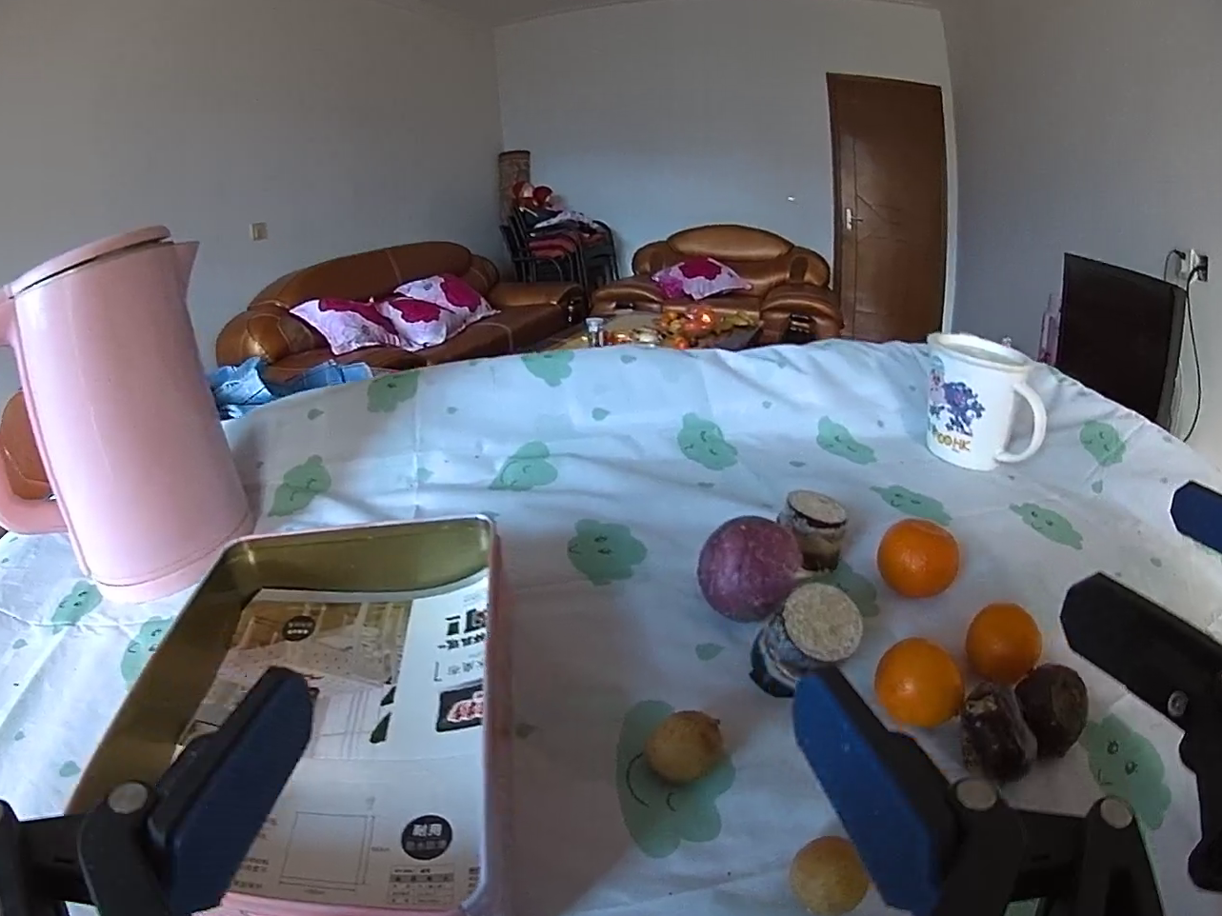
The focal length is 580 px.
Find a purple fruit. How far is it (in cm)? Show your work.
Pixel: (749, 561)
Edges: (716, 609), (779, 524)
Span in the image = √((779 − 716)² + (609 − 524)²) = 106 px
Actual span ≈ 4.8 cm
Distance from the camera = focal length × actual span / span in the image = 580 × 4.8 / 106 = 26.3 cm
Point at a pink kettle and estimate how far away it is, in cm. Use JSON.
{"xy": [135, 453], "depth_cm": 29.1}
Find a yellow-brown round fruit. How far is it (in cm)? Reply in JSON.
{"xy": [829, 879], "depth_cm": 12.9}
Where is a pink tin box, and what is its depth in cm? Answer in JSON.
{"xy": [378, 853], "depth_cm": 17.0}
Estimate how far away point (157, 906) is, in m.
0.043
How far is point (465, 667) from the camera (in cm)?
24.9
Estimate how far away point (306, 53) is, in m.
2.306
